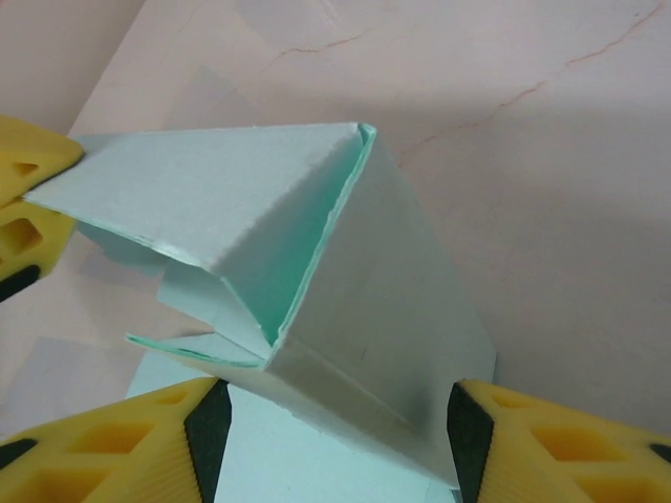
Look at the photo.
- The spot at (257,428) or the spot at (495,380), farther from camera?
- The spot at (257,428).
- The spot at (301,206) or the spot at (198,154), farther from camera?
- The spot at (198,154).
- The spot at (448,467) or the spot at (251,398), farther from camera?
- The spot at (251,398).
- distance from camera to the spot at (664,287)? Round it.
- 12cm.
